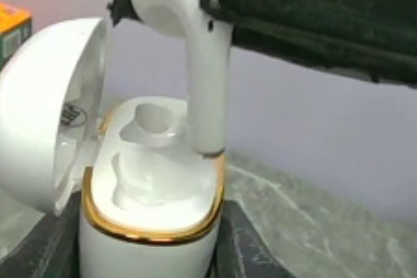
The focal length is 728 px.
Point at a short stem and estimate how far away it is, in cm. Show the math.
Location: (202, 78)
Edges: (209, 23), (209, 154)
Apparent size = 154 - 23 = 131 px
Real size ≈ 1.9 cm
Depth = focal length · real size / apparent size = 728 · 1.9 / 131 = 10.6 cm
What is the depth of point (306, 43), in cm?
10.4
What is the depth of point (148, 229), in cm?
10.9
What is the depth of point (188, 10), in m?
0.10
